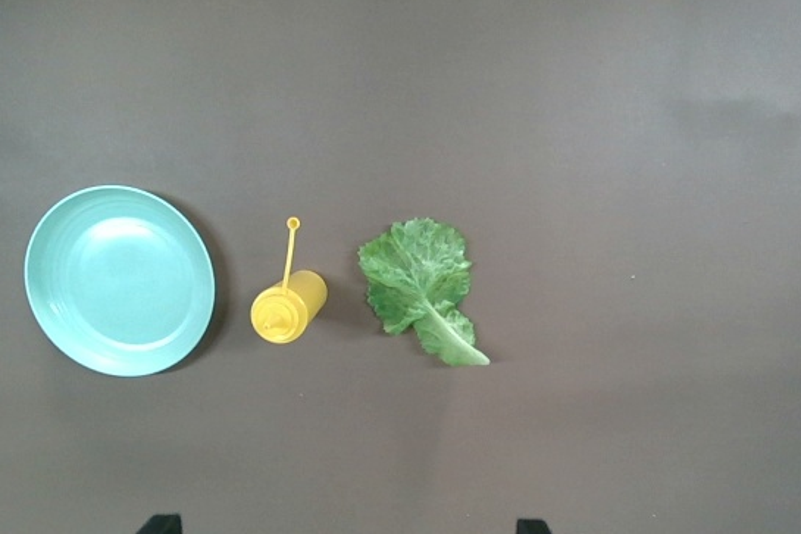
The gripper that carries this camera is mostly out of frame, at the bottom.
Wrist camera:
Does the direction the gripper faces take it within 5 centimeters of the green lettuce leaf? no
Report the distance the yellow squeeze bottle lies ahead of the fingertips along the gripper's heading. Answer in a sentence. Along where the gripper points, the separation between its tips and the yellow squeeze bottle is 30.6 centimeters.
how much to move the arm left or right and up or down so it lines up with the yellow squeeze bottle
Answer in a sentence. In the plane normal to the approach direction, the tool must move to align with the yellow squeeze bottle by 7.0 centimeters to the left and 3.9 centimeters up.
